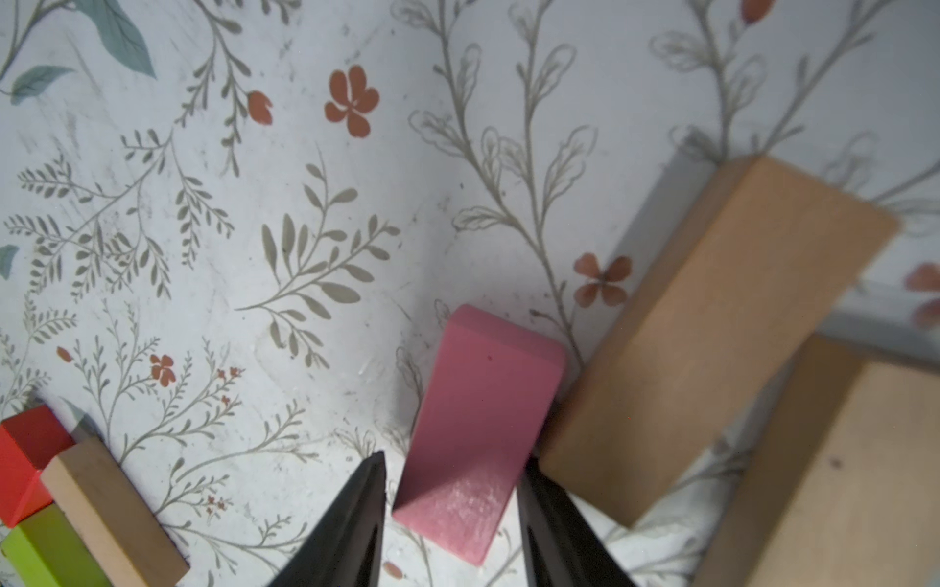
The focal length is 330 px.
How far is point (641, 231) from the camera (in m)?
0.077
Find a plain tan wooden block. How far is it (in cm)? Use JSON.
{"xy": [115, 524], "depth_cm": 14.5}
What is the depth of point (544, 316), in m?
0.087
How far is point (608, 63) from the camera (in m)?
0.072
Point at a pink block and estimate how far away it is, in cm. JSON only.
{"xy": [507, 404], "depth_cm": 7.9}
